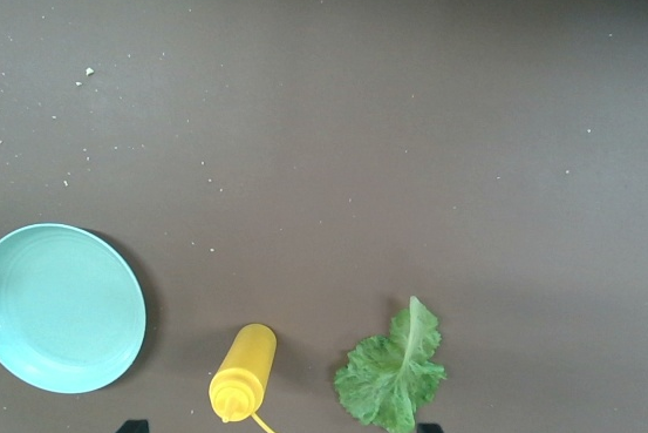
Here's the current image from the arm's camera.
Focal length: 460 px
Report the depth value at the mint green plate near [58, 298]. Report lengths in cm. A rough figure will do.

Roughly 52 centimetres.

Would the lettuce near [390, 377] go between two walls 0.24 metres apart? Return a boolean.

true

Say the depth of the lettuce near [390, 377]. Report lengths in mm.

508 millimetres or so.

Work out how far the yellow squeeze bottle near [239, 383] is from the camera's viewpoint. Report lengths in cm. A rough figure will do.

The yellow squeeze bottle near [239, 383] sits about 38 centimetres away.

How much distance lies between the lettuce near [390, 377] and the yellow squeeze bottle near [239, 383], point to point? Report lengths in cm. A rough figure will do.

It's about 20 centimetres.

